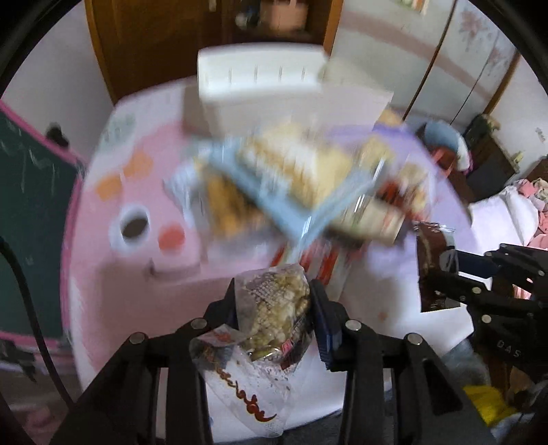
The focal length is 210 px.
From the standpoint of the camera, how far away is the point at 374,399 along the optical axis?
0.04 m

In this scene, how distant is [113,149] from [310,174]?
347mm

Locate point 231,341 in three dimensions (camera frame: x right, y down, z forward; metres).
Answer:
(-0.015, 0.040, 0.069)

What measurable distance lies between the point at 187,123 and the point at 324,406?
1.444 ft

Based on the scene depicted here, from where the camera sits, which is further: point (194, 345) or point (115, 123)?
point (115, 123)

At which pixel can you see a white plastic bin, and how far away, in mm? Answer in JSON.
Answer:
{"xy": [260, 74], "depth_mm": 386}

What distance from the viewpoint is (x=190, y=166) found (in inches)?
9.49

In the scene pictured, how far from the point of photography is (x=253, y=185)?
18.2 cm

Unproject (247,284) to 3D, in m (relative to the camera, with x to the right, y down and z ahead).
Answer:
(-0.012, 0.026, 0.101)

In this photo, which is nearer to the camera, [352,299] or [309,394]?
[309,394]

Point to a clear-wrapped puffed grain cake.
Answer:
(274, 308)

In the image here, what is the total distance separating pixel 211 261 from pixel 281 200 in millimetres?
97

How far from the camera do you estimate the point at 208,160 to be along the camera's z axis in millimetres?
209

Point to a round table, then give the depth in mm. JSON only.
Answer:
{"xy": [113, 260], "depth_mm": 200}

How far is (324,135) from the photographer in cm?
30.9

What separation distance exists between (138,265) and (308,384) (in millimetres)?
220

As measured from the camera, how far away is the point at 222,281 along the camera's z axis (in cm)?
20.4

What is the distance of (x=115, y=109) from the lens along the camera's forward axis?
0.34 metres

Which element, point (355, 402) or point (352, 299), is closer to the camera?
point (355, 402)

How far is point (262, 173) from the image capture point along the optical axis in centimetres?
18.3
